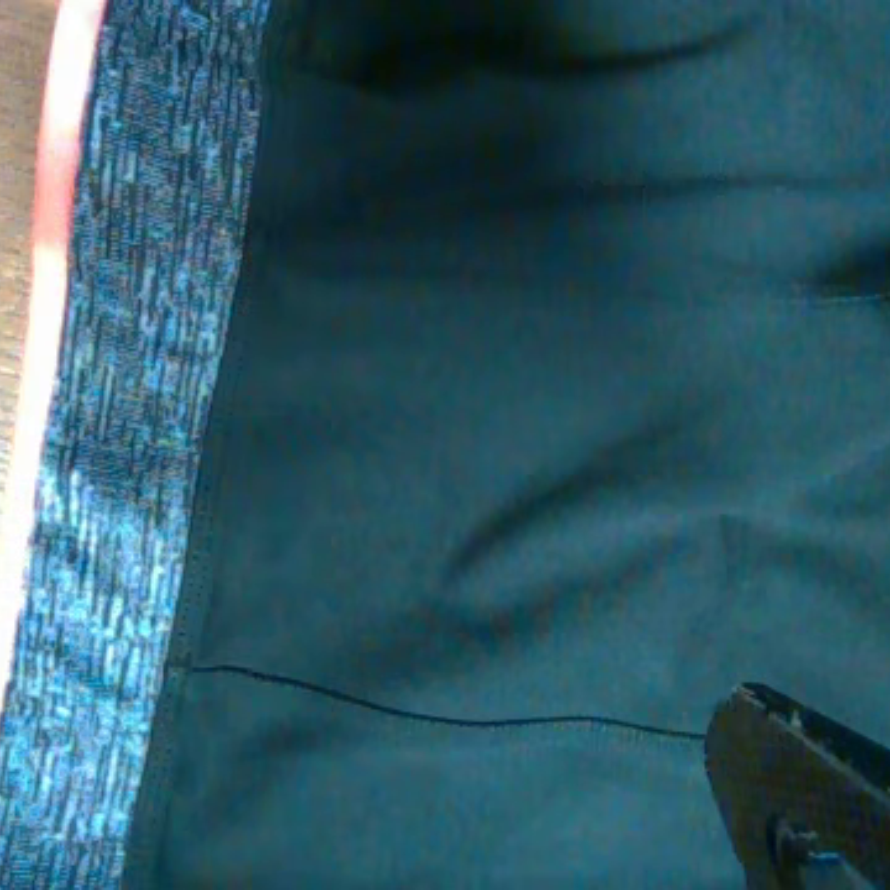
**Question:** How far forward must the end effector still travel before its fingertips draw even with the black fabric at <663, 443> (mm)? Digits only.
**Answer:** 124

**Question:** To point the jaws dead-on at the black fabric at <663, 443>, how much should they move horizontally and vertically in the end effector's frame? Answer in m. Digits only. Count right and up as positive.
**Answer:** [+0.089, -0.022]

